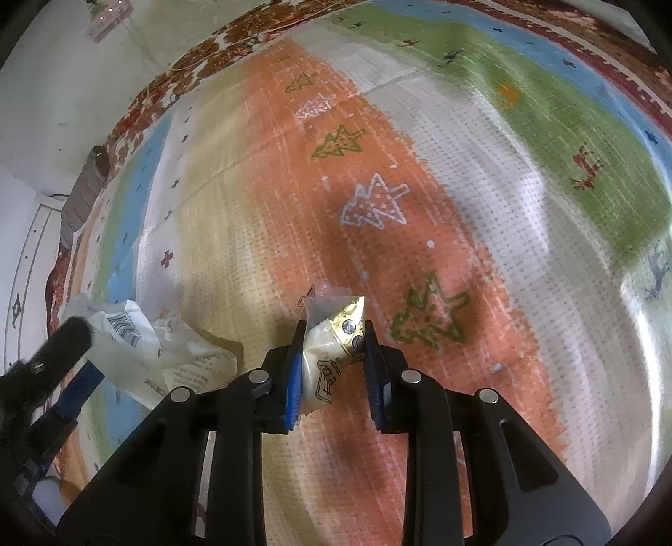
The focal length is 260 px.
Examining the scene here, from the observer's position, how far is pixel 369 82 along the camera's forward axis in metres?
0.191

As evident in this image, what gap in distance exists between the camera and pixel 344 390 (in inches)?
4.68

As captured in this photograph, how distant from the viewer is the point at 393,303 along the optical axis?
0.410 ft

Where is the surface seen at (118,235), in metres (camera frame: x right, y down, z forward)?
(-0.364, -0.061, 0.318)

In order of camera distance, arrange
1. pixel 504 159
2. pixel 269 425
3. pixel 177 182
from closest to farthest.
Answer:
pixel 269 425, pixel 504 159, pixel 177 182

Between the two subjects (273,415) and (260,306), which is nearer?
(273,415)

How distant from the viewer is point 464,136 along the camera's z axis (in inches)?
5.39

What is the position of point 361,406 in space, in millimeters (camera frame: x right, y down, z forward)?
(13, 65, 113)

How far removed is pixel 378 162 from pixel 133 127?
2.936 feet

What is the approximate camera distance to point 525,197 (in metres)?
0.112

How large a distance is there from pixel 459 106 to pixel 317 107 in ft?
0.416

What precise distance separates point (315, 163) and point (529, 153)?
0.149 meters

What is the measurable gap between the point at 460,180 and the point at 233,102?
327 millimetres

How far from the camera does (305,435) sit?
116 mm

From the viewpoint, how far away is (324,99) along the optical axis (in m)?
0.204

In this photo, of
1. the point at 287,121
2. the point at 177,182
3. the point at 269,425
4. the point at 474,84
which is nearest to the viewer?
the point at 269,425

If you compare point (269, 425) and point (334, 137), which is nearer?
point (269, 425)

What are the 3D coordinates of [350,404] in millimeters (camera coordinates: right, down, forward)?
(7, 64, 115)

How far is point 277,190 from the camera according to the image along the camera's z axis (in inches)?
7.13

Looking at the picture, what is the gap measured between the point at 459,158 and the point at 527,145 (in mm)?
52

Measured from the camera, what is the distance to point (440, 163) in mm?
138

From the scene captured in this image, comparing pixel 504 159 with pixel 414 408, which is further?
pixel 504 159

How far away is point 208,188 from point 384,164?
171 mm
